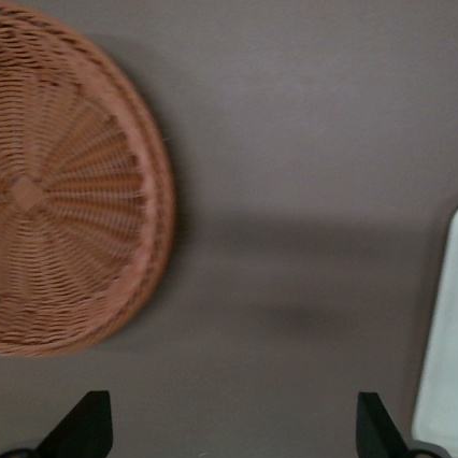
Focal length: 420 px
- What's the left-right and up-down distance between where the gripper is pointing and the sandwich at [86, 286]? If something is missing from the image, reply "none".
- none
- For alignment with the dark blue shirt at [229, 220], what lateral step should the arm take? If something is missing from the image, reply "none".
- none
